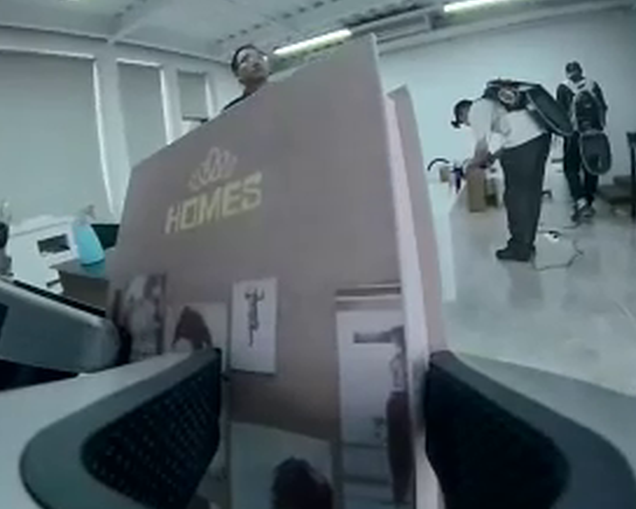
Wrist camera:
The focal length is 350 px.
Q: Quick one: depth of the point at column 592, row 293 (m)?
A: 1.81
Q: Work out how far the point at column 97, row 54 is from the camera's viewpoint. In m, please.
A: 3.22
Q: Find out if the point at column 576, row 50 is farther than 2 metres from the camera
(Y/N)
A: Y
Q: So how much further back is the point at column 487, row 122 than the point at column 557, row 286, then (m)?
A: 0.55
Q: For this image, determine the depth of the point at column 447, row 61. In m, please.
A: 3.98
